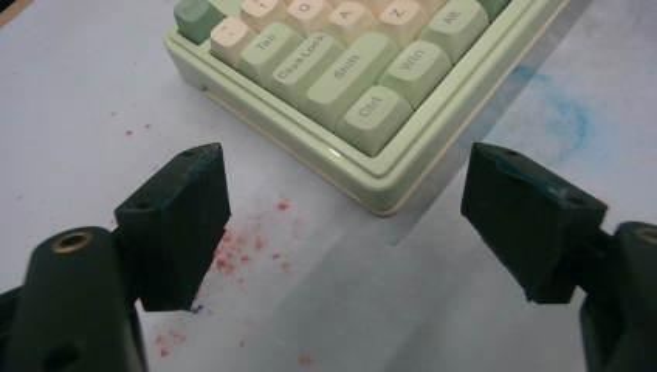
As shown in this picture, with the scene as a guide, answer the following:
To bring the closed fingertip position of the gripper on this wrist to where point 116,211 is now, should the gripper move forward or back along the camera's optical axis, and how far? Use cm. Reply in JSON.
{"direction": "back", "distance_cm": 3.8}

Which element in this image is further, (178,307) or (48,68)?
(48,68)

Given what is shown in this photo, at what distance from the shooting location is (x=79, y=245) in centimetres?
6.8

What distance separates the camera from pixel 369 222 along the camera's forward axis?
0.416ft

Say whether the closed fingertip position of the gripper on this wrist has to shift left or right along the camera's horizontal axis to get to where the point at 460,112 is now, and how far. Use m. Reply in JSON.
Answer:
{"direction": "right", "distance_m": 0.042}

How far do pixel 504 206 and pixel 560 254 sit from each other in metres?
0.018

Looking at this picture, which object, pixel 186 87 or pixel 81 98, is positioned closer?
pixel 186 87

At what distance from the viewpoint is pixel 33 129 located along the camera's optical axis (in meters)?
0.211

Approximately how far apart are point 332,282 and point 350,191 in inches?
1.35

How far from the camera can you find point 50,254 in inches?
2.59

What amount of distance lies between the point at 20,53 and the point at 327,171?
0.289m

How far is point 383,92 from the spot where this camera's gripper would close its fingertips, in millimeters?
31

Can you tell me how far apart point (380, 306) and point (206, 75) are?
0.120 meters

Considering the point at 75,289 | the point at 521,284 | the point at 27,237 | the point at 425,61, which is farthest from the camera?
the point at 27,237

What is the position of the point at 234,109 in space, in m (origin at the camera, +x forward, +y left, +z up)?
(0.166, 0.047, 0.038)

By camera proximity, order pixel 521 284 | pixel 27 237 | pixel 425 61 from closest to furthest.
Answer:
pixel 521 284, pixel 425 61, pixel 27 237

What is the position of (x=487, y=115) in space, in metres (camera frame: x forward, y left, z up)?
(0.132, -0.062, 0.028)

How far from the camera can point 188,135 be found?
0.173 metres

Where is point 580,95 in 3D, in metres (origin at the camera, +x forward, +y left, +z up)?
(0.125, -0.095, 0.034)

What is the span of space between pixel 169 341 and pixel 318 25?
13.9cm

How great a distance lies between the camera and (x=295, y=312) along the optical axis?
11.9 centimetres

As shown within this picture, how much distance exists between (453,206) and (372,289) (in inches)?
1.61

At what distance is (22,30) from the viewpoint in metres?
0.278

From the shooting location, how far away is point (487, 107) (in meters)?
0.134

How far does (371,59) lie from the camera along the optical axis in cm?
12.1

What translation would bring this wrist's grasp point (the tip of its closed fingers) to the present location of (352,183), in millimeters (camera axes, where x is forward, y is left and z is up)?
(11, -4, -4)
